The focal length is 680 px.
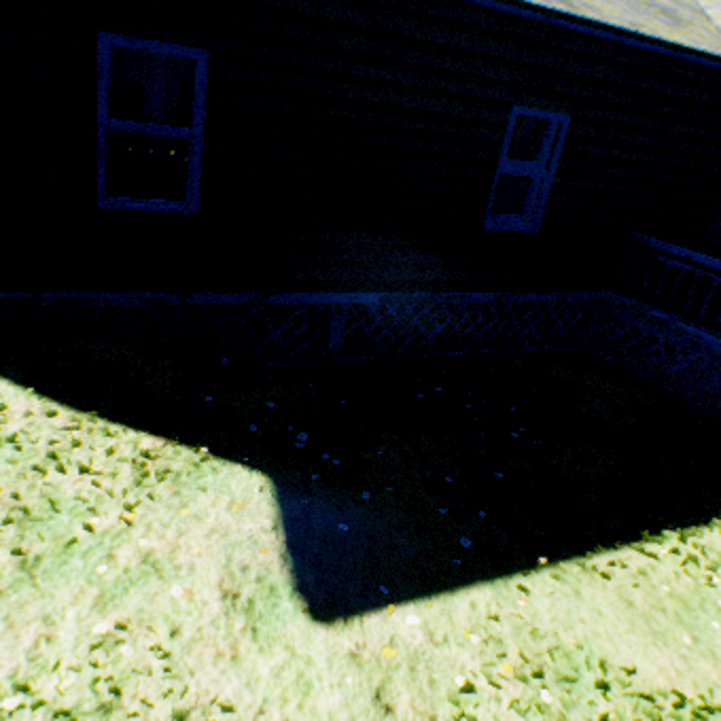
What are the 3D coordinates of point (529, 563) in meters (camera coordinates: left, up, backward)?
(-1.43, -1.74, -5.75)

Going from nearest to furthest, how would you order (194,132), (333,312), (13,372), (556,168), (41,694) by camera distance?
(41,694) < (13,372) < (194,132) < (333,312) < (556,168)

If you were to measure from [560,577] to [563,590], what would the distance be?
155 mm

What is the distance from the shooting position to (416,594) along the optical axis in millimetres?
5151

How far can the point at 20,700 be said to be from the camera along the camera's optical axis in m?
3.71

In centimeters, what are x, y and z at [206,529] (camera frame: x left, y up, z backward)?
(121, -133, -523)

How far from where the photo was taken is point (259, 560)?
509 centimetres

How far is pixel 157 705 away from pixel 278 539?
1.66m

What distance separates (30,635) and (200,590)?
3.61ft

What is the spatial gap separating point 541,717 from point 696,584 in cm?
245

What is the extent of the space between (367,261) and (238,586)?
4.92 meters

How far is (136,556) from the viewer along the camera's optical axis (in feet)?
15.8

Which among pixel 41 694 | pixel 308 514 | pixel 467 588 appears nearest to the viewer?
pixel 41 694

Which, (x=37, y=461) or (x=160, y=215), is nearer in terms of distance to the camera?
(x=37, y=461)

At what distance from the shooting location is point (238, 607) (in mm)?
4651

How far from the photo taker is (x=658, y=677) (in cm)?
492

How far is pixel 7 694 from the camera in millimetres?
3721

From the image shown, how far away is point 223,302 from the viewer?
25.6 ft

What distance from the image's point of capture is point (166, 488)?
5519 mm

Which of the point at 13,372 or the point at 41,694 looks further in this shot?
the point at 13,372

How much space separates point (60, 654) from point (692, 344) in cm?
922

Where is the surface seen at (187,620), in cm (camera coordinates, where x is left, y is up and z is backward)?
(117, -175, -445)

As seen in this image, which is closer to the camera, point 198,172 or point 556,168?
point 198,172
